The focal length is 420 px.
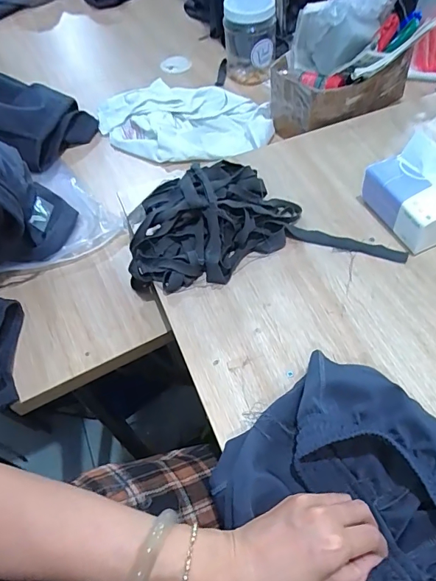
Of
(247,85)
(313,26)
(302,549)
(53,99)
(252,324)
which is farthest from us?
(247,85)

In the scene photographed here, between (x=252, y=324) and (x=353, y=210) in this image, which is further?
(x=353, y=210)

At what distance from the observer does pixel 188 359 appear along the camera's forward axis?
0.471m

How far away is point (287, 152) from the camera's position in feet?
2.158

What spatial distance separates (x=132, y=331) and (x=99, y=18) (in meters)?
0.909

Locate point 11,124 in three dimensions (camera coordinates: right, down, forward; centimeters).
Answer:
(-32.7, -25.9, 73.4)

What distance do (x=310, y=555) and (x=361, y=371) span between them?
0.188 m

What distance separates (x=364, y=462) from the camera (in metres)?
0.362

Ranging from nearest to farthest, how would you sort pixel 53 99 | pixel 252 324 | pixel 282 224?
1. pixel 252 324
2. pixel 282 224
3. pixel 53 99

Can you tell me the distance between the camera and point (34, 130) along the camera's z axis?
754mm

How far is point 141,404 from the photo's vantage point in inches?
44.11

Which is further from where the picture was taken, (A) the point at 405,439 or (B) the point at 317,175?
(B) the point at 317,175

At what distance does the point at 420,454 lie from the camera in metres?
0.351

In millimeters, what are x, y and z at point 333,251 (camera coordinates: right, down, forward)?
(148, -48, 541)

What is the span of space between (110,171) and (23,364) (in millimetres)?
377

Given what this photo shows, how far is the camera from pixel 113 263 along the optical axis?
0.617 meters

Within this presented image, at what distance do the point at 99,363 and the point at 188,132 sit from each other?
0.441m

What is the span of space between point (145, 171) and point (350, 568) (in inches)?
25.31

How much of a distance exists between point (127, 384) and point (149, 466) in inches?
23.68

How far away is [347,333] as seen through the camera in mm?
470

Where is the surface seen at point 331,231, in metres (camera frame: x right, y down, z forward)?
(0.150, -0.075, 0.561)

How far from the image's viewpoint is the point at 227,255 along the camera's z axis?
1.773 feet

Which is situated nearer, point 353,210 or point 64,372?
point 64,372
